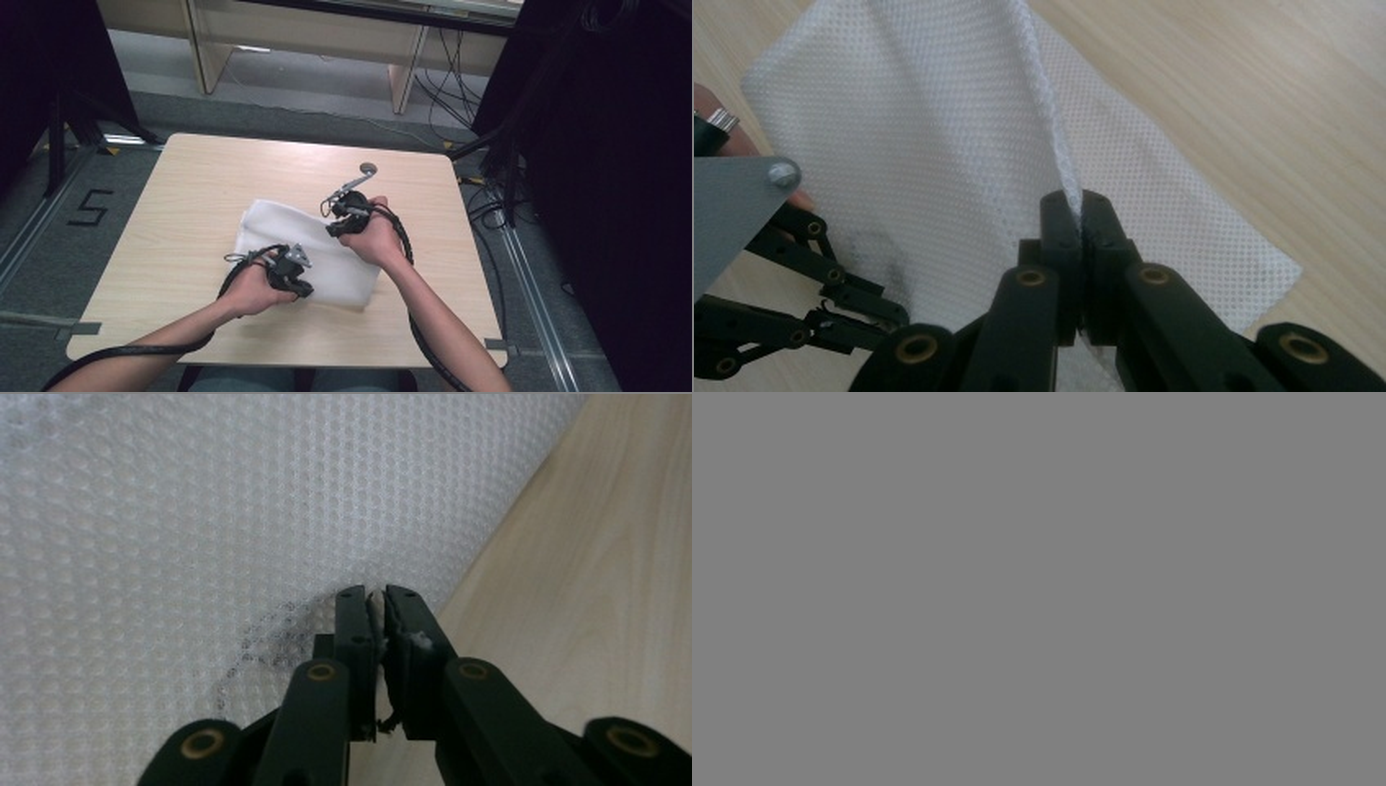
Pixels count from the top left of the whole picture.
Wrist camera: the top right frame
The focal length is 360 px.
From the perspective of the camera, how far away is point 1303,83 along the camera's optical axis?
23.5 cm

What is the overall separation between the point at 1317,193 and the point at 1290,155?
0.090 ft

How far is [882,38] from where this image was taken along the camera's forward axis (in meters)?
0.18

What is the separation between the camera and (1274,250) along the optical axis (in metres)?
0.20

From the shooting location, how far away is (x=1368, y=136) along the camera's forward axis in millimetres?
224

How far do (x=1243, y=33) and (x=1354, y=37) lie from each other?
2.92 inches

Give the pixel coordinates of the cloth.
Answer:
(923, 105)

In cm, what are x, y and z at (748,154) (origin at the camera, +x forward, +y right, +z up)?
(12.8, -10.6, 1.5)

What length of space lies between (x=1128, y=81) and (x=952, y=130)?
0.13m

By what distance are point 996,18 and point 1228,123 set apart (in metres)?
0.17

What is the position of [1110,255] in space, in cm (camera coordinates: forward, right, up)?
(7.7, 1.5, -1.3)

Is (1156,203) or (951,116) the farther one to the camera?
(1156,203)

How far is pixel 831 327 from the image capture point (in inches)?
6.28

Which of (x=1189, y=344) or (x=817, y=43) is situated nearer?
(x=1189, y=344)

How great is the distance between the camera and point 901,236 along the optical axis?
19.2 cm

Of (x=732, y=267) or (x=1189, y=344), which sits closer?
(x=1189, y=344)

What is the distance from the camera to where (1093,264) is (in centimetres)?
7.9

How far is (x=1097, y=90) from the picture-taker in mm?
239
